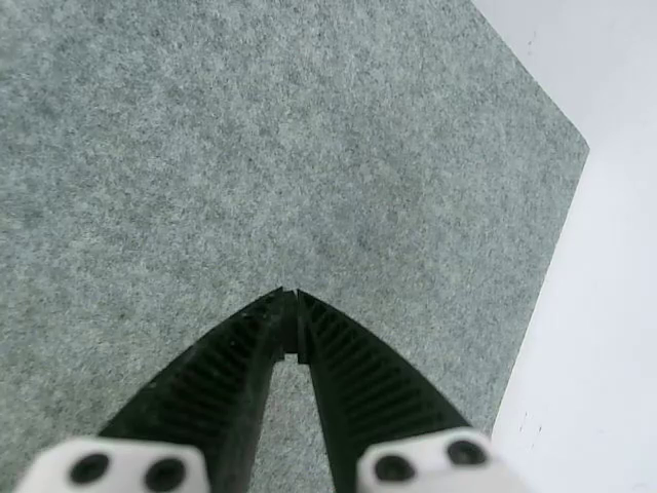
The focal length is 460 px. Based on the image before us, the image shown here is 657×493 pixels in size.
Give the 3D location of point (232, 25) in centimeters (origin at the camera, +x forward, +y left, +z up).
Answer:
(24.2, 4.7, 11.1)

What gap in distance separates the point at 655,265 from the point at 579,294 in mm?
59

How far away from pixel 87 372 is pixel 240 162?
12.7 cm

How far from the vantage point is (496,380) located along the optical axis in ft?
1.298

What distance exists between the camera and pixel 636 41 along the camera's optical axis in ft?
1.441

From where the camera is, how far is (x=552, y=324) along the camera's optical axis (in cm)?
40.2

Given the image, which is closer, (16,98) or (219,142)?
(16,98)

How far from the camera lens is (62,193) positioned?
20.7 cm

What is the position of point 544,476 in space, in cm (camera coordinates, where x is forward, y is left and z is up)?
(36.9, -17.5, -18.6)

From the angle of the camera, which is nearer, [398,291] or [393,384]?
[393,384]

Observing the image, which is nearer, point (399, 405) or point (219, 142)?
point (399, 405)

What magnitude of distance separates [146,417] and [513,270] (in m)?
0.364

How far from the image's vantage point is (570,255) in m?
0.413

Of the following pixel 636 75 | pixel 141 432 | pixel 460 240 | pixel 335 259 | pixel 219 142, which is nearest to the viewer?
pixel 141 432

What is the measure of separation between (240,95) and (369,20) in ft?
0.332

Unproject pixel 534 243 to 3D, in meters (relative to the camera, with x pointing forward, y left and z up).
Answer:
(0.405, -0.183, -0.003)

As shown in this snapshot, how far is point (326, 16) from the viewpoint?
10.72 inches

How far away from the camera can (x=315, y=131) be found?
0.903 ft

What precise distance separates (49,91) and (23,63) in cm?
1.4

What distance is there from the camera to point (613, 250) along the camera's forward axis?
1.286 feet

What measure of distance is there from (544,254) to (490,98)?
151 mm

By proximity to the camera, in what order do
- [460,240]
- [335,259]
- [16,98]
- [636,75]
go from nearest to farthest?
[16,98]
[335,259]
[460,240]
[636,75]

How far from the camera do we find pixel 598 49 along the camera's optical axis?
46.3 cm
